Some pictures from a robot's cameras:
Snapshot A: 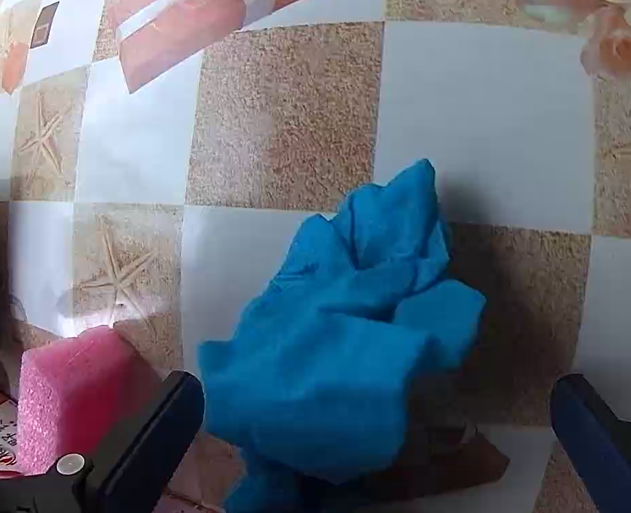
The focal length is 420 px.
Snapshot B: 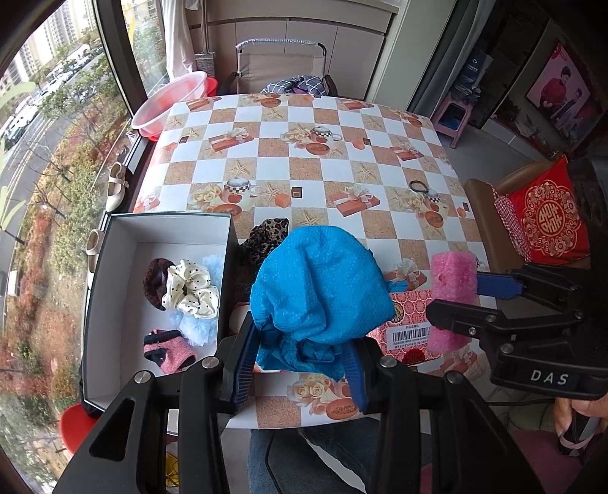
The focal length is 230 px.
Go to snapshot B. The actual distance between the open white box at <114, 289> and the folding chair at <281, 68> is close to 107.4 centimetres.
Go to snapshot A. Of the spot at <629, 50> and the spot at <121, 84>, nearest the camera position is the spot at <629, 50>.
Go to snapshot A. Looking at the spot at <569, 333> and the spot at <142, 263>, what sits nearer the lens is the spot at <569, 333>.
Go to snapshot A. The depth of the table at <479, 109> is 13.2 centimetres.
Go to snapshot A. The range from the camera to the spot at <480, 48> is 13.0 centimetres.
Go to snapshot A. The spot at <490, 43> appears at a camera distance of 12.8 centimetres.
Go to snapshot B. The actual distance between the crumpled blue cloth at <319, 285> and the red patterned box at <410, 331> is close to 16.0 centimetres.
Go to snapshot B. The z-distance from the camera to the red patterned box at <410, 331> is 20.1 centimetres.
